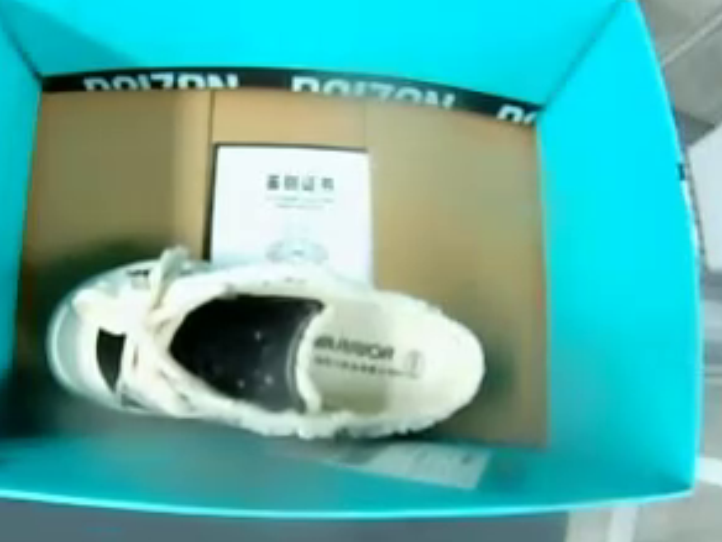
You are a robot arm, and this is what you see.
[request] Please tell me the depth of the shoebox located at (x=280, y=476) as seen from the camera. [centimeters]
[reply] The depth is 21.7 cm.
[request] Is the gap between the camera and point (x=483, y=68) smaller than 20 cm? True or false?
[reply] False
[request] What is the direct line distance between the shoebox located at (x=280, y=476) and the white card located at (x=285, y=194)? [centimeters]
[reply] My estimate is 20.5 cm.
